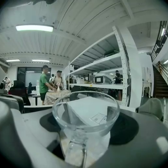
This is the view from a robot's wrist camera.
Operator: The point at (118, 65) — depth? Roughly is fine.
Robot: 921 millimetres.
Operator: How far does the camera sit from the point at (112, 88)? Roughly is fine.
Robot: 599 millimetres.
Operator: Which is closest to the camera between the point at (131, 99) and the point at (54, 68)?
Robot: The point at (131, 99).
